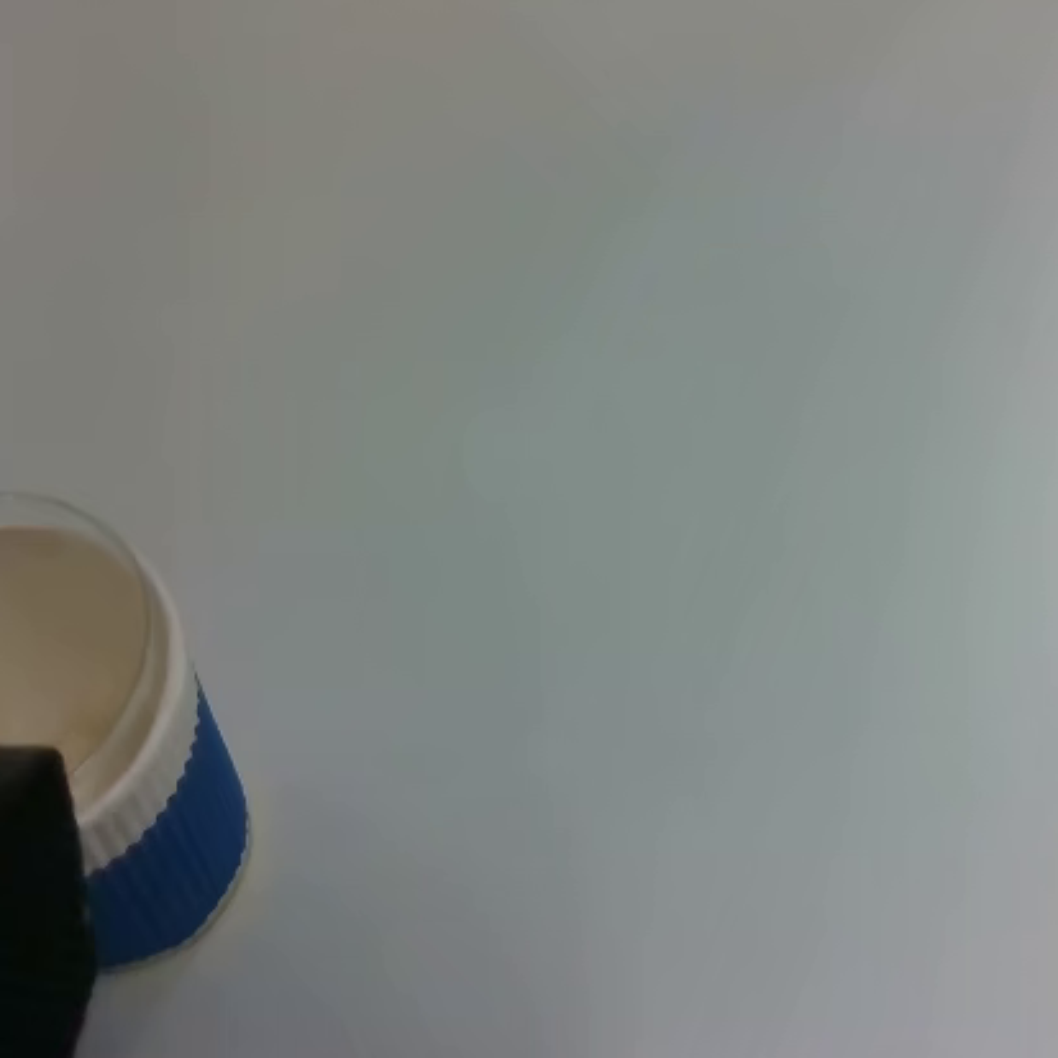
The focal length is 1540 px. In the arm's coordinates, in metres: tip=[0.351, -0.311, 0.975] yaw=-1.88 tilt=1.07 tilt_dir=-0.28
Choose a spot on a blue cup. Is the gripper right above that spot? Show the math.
Blue cup: at (83, 744)
Spot straight below the gripper: below the image
Gap right in the image ≈ -0.115 m
Gap up in the image ≈ 0.090 m
Image right, in the arm's axes = (cos(yaw), sin(yaw)) = (cos(-1.88), sin(-1.88)) = (-0.304, -0.953)
Image up, in the arm's axes = (-sin(yaw), cos(yaw)) = (0.953, -0.304)
Move = gap right × image right + gap up × image up = -0.115 × (-0.304, -0.953) + 0.090 × (0.953, -0.304) = (0.121, 0.082) m
Target = tip + move = (0.351, -0.311) + (0.121, 0.082) = (0.472, -0.229) m
Length of the move = √(0.121² + 0.082²) = 0.146 m
Lined up (within 0.02 m)? 0.146 ≥ 0.02, so no
